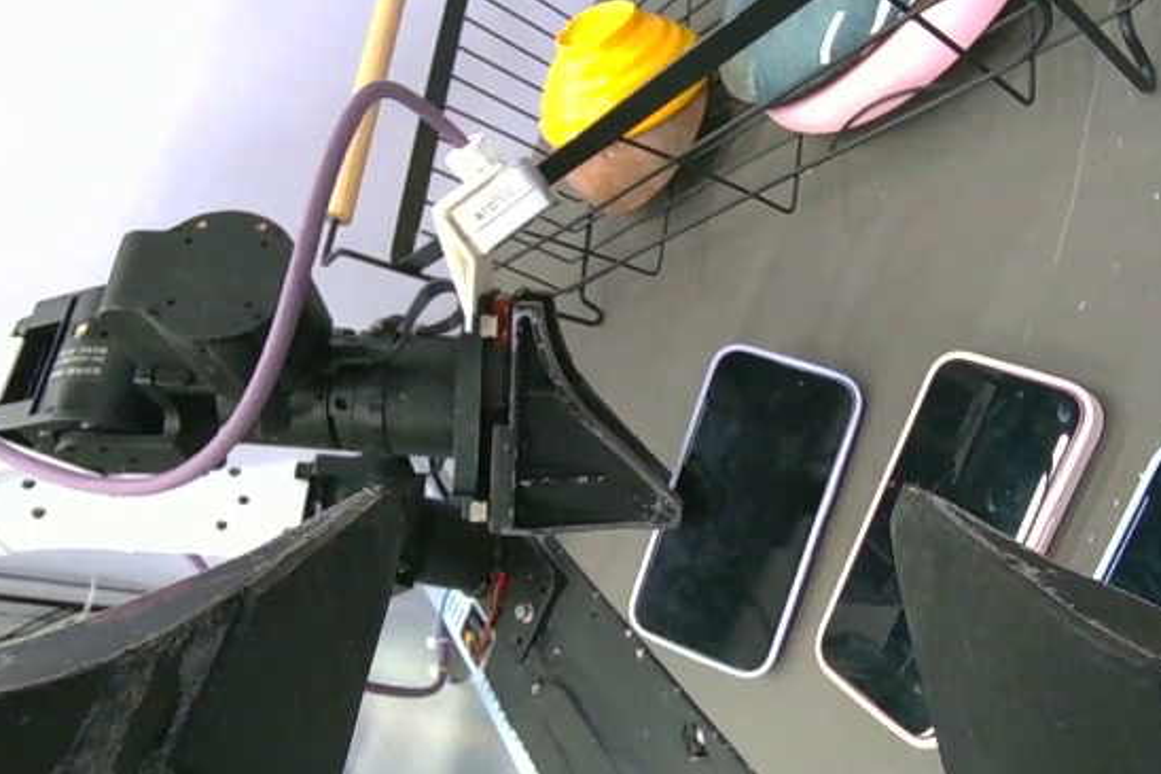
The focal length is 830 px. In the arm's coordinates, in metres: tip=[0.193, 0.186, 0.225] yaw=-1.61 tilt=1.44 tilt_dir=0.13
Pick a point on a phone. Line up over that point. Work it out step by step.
Phone: at (774, 423)
Spot straight below the gripper: (1151, 652)
Gap right in the picture ≈ -0.148 m
Gap up in the picture ≈ 0.135 m
Picture right, in the arm's axes = (cos(yaw), sin(yaw)) = (cos(-1.61), sin(-1.61)) = (-0.039, -0.999)
Picture up, in the arm's axes = (-sin(yaw), cos(yaw)) = (0.999, -0.039)
Move = gap right * picture right + gap up * picture up = -0.148 * (-0.039, -0.999) + 0.135 * (0.999, -0.039) = (0.141, 0.143) m
Goal = tip + move = (0.193, 0.186) + (0.141, 0.143) = (0.334, 0.329) m
Distance to move = sqrt(0.141^2 + 0.143^2) = 0.201 m
Already lined up (within 0.02 m)? 0.201 >= 0.02, so no
